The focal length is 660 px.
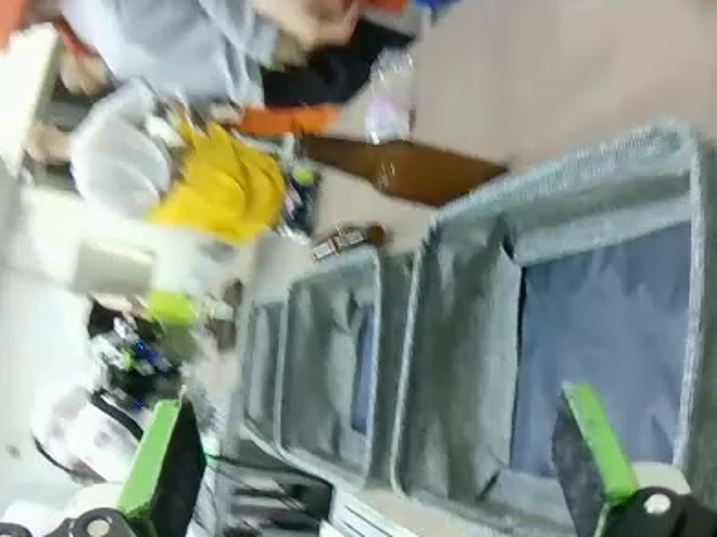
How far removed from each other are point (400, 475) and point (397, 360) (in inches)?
4.34

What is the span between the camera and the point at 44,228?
554.3 centimetres

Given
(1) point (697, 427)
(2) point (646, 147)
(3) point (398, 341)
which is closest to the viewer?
(1) point (697, 427)

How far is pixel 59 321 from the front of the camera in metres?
5.404

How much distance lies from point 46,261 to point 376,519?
5287 mm

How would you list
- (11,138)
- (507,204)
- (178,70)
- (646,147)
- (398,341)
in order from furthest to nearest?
(11,138)
(178,70)
(398,341)
(507,204)
(646,147)

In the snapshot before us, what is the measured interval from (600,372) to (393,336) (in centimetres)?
20.2

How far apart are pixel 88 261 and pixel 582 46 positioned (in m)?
5.705

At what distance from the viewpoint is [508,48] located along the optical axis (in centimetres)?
61.5

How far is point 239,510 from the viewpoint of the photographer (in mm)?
2362

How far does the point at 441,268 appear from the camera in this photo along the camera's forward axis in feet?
1.737

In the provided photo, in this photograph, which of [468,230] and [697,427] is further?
[468,230]

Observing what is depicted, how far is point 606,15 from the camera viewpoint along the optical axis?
0.471 meters

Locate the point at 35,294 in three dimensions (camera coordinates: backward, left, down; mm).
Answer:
(-5396, 2841, 252)

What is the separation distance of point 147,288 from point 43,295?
37.55 inches

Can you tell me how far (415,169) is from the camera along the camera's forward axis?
0.546 metres

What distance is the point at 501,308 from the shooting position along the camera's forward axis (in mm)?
526

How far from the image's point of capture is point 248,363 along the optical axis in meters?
1.140

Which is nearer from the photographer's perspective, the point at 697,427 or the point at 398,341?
the point at 697,427

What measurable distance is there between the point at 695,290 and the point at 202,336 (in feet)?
9.191

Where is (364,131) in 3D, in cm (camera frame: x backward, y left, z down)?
(-101.5, -0.9, -21.3)

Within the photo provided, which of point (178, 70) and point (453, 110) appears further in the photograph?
point (178, 70)

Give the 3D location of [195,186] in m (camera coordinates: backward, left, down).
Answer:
(-2.688, 0.677, -0.339)
